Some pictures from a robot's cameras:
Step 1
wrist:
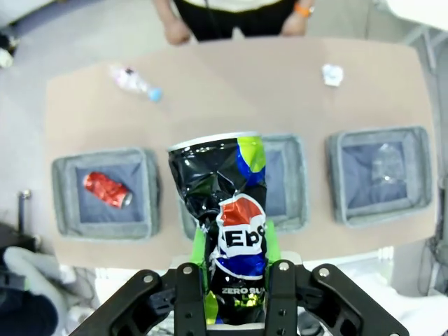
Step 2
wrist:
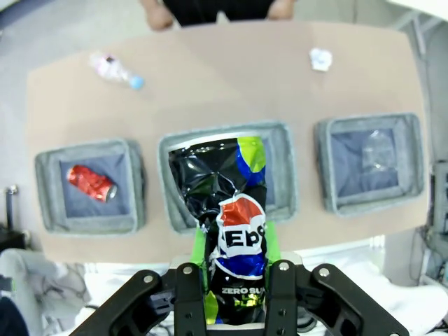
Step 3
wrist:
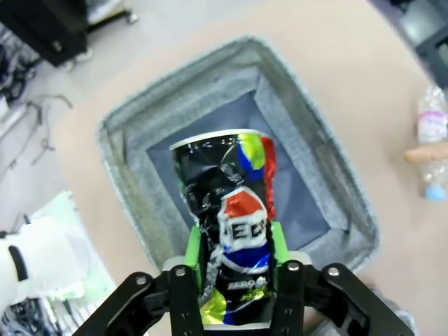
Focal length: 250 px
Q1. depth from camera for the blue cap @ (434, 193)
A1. 26.9 centimeters

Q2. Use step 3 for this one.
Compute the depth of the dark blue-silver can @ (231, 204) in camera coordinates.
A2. 12.3 centimeters

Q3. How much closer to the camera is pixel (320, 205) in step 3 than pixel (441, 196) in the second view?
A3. 107.7 centimeters

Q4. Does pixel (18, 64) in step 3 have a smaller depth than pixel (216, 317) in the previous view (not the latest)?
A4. no

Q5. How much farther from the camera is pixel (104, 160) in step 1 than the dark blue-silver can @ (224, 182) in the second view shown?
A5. 51.1 centimeters

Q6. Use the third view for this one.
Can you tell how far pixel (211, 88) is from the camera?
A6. 32.3 centimeters

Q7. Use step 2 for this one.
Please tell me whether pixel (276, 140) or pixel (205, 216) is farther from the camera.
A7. pixel (276, 140)

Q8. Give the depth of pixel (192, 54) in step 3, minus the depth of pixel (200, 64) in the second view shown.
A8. -24.4 centimeters

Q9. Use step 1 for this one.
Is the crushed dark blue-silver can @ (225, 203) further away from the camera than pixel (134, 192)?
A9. no

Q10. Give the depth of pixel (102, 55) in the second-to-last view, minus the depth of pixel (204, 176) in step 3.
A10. 42.8 centimeters

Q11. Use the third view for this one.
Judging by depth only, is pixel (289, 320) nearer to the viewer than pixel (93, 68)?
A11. yes

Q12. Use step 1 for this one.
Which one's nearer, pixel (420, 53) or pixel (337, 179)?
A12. pixel (337, 179)

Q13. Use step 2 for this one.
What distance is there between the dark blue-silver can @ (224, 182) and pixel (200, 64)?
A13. 54.7 centimeters

